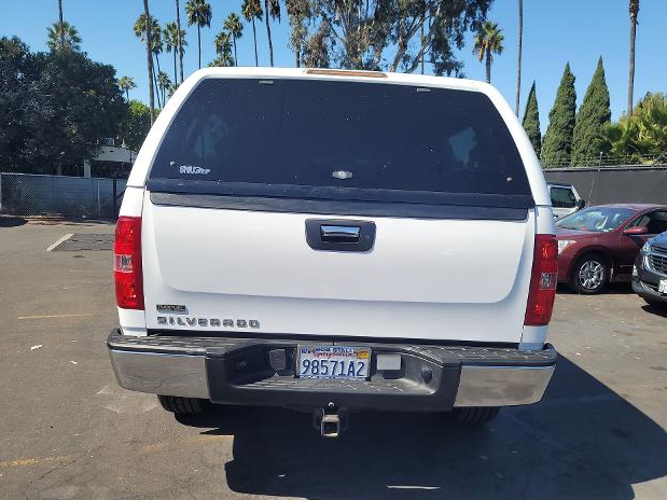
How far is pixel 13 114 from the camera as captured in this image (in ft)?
72.7

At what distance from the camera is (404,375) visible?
283 centimetres

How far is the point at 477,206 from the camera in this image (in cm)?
279

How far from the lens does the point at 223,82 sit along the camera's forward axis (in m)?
3.17

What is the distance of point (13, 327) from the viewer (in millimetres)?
6230

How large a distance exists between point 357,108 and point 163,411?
265 cm

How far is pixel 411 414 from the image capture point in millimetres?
4179

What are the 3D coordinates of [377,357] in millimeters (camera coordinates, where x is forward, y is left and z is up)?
(2814, -223, -542)

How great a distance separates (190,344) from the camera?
2733 mm

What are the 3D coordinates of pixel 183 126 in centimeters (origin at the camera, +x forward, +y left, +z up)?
(303, 81, 67)

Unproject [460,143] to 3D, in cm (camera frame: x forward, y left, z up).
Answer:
(313, -72, 60)

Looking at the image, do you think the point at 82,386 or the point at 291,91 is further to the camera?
the point at 82,386

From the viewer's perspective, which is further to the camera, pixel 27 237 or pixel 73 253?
pixel 27 237

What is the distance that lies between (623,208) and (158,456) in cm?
921

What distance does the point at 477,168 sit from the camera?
3.04 metres

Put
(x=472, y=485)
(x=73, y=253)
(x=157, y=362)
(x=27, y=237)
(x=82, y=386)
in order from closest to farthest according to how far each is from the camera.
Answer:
(x=157, y=362), (x=472, y=485), (x=82, y=386), (x=73, y=253), (x=27, y=237)

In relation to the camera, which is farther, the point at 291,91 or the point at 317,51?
the point at 317,51

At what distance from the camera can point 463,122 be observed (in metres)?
3.21

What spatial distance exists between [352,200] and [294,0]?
93.9ft

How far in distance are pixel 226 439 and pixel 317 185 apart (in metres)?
1.93

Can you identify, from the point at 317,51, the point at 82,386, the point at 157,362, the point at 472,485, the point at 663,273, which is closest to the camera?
the point at 157,362

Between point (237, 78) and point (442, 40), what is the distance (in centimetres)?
2730

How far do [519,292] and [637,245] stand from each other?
7.75 meters
